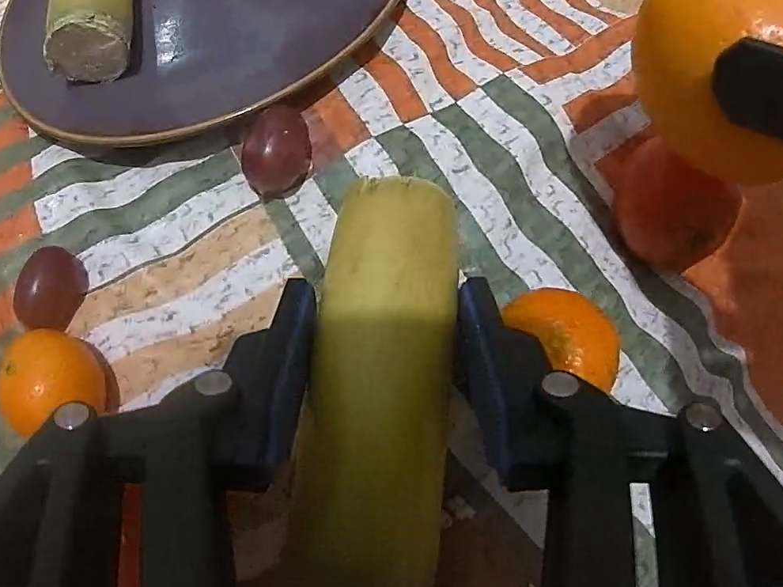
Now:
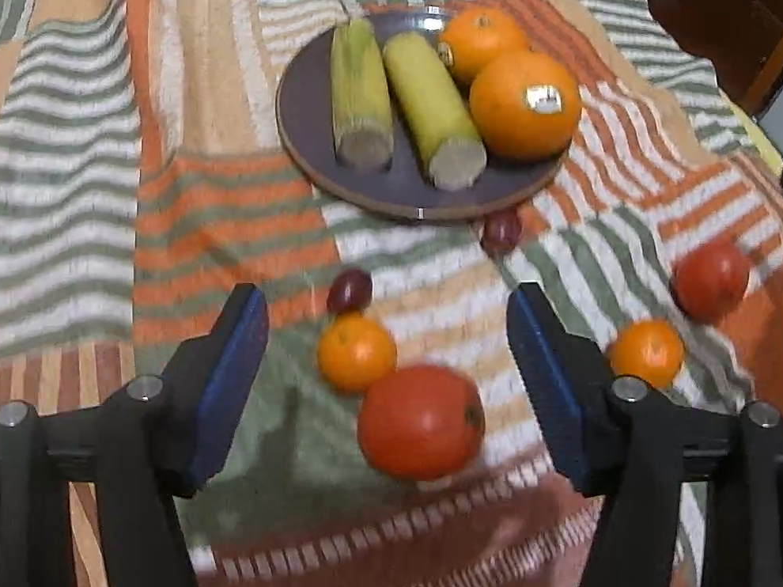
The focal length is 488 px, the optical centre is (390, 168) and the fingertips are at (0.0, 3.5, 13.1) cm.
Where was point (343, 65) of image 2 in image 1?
out of view
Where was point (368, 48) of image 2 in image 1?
out of view
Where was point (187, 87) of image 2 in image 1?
out of view
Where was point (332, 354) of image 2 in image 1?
[2, 392]
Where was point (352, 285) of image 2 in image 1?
[42, 275]
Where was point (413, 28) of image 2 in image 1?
out of view
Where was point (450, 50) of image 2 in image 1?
out of view
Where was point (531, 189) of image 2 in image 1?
[329, 65]
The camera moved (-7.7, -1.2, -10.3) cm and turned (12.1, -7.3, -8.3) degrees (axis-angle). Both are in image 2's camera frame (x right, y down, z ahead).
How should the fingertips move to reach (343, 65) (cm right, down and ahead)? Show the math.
In image 1: out of view, so can't triangulate
Depth ≈ 29.8 cm
Right of the camera = (x - centre x) * depth / focal length = (343 - 390) * 29.8 / 488 = -2.9 cm
Down from the camera = (y - centre y) * depth / focal length = (65 - 168) * 29.8 / 488 = -6.3 cm
Offset = (right, down, depth) - fingertips = (-2.9, -6.3, 29.8) - (0.0, 3.5, 13.1) = (-2.9, -9.8, 16.7) cm
Between the fingers? no
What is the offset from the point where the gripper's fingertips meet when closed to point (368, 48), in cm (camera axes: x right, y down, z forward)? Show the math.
In image 1: out of view, so can't triangulate
Depth ≈ 31.2 cm
Right of the camera ≈ -1.5 cm
Down from the camera ≈ -7.8 cm
Offset = (right, down, depth) - fingertips = (-1.5, -7.8, 31.2) - (0.0, 3.5, 13.1) = (-1.5, -11.3, 18.1) cm
Between the fingers? no
